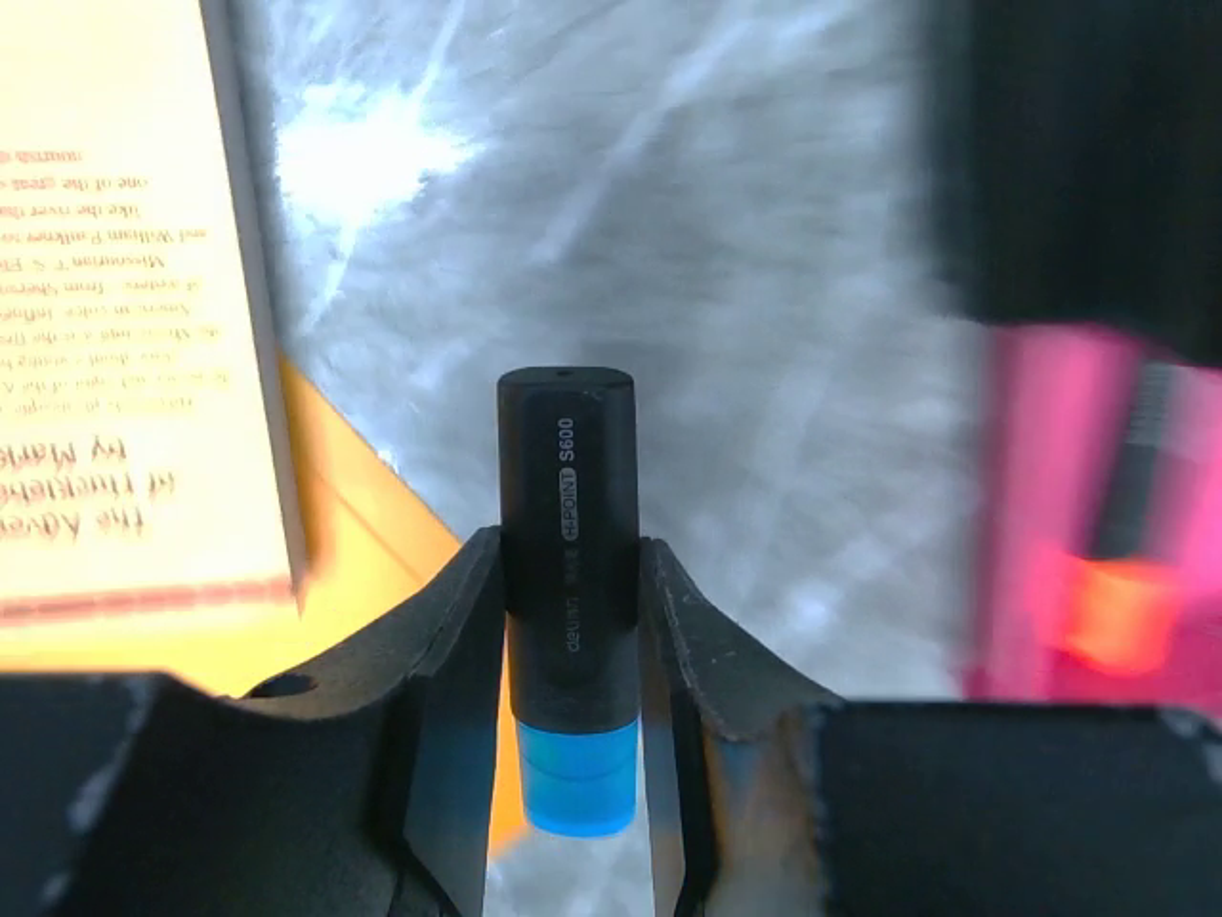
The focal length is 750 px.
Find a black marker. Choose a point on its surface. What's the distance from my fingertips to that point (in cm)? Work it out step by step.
Where the fingertips would meet: at (578, 552), depth ≈ 14.9 cm
Black marker: at (569, 516), depth ≈ 13.1 cm
Forward = object depth − fingertip depth = 13.1 − 14.9 = -1.8 cm
Right of the fingertips ≈ -0.1 cm
Down from the fingertips ≈ -0.8 cm
Distance = √(forward² + right² + down²) = √((-1.8)² + (-0.1)² + (-0.8)²) = 2.0 cm
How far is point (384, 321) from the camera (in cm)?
18.5
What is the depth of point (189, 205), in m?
0.151
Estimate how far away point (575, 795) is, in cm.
14.3
